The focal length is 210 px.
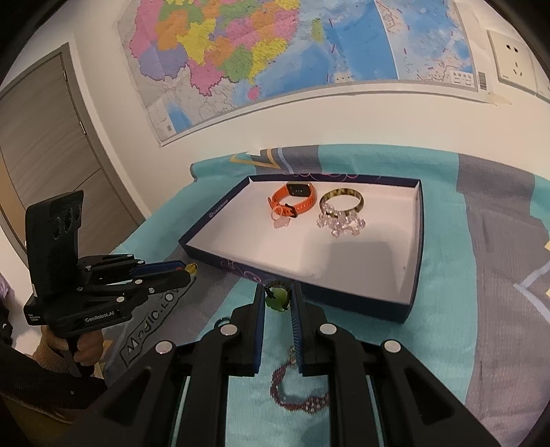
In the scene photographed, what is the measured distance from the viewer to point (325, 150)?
13.96 inches

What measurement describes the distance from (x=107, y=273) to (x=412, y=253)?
0.317 m

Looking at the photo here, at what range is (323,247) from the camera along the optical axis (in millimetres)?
234

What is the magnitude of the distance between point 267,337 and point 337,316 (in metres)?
0.065

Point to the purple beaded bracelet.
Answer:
(299, 395)

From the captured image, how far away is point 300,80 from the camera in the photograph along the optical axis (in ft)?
0.962

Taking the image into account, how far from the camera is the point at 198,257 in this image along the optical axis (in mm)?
275

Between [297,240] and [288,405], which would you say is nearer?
[288,405]

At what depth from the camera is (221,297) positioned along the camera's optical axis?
227 millimetres

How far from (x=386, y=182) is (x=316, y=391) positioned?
10.16 inches

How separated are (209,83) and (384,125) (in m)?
0.393

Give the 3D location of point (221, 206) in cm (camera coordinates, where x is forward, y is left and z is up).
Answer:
(34.5, 9.2, 5.3)

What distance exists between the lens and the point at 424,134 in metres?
0.243

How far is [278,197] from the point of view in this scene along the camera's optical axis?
1.077 ft

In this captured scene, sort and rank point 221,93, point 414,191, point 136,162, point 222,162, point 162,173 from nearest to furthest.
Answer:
point 414,191 → point 221,93 → point 222,162 → point 162,173 → point 136,162

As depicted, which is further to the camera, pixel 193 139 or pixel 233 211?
pixel 193 139

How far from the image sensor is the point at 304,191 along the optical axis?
0.314 m

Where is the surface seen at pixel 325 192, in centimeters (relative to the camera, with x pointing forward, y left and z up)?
(30.3, -7.4, 6.8)

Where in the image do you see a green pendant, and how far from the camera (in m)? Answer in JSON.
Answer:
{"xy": [276, 301], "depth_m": 0.127}
